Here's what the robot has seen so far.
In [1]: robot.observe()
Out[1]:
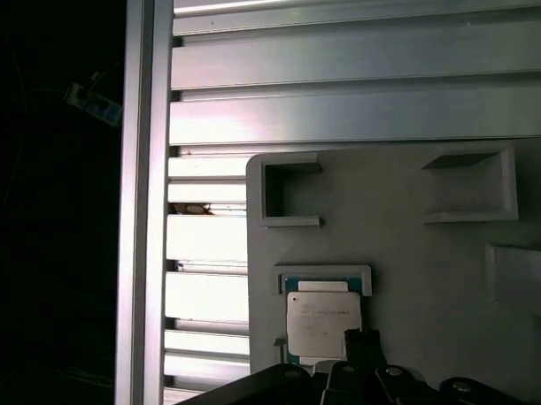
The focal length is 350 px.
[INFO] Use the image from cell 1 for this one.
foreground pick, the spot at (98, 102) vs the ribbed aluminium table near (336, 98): The ribbed aluminium table near (336, 98).
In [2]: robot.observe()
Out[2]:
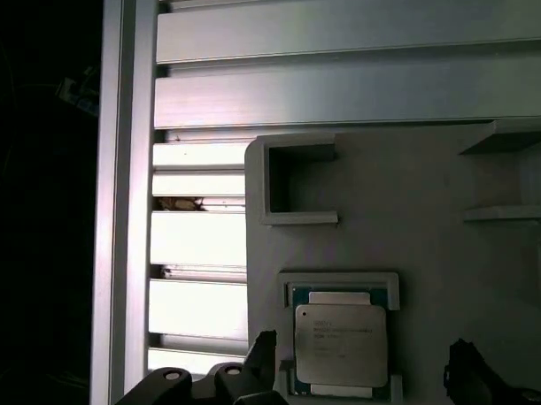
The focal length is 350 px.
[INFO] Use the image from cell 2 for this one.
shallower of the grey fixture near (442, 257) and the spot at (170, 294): The grey fixture near (442, 257).
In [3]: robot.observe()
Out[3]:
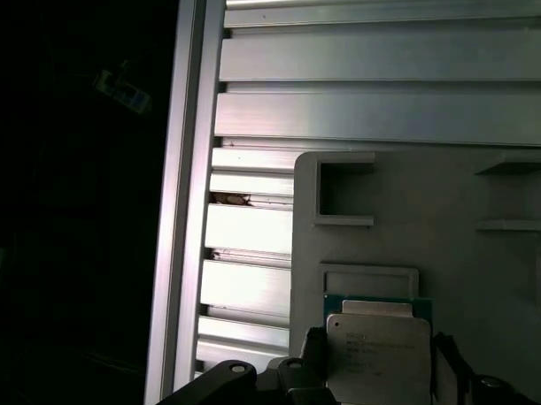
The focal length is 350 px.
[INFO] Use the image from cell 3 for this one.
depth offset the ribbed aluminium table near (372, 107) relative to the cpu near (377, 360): 10 cm.
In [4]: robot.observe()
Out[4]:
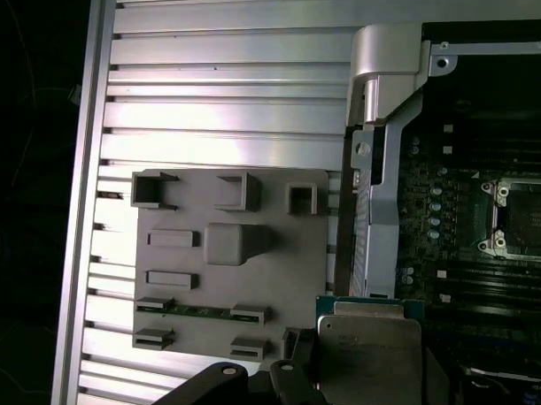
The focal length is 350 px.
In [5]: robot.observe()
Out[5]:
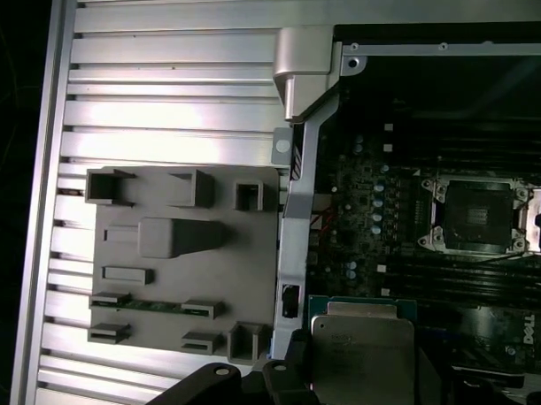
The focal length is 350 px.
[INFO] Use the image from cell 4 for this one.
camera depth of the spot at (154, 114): 40 cm.
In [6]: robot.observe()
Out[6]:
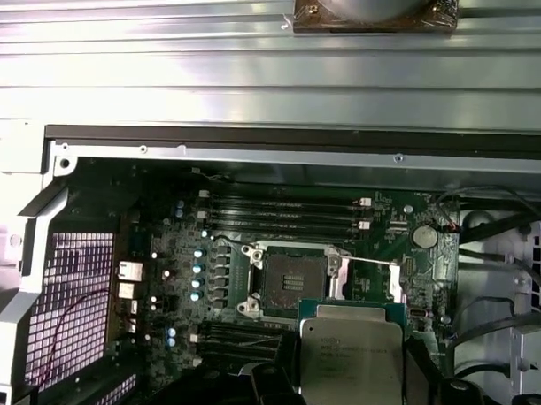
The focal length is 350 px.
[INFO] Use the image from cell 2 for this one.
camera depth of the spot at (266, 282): 17 cm.
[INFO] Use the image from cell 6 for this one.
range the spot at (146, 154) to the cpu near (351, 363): 15 cm.
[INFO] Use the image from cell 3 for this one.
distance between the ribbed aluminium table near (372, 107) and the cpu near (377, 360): 15 cm.
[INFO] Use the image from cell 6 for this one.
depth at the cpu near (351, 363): 15 cm.
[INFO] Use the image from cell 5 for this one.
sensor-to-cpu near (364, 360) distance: 15 cm.
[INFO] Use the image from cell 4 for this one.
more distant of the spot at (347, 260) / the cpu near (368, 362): The spot at (347, 260).
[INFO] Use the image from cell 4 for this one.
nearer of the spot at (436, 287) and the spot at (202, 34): The spot at (436, 287).
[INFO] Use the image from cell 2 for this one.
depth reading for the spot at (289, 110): 19 cm.
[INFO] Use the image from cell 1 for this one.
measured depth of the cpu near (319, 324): 19 cm.
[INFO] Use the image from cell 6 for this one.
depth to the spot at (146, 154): 19 cm.
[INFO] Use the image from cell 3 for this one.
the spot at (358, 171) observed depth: 21 cm.
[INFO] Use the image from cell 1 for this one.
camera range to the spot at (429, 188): 20 cm.
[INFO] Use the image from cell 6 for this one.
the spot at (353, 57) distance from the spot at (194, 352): 31 cm.
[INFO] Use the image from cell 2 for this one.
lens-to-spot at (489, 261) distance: 15 cm.
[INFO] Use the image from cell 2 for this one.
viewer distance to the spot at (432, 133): 16 cm.
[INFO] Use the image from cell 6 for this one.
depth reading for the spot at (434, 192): 29 cm.
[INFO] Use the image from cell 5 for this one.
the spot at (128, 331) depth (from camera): 37 cm.
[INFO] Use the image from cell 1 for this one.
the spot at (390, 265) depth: 20 cm.
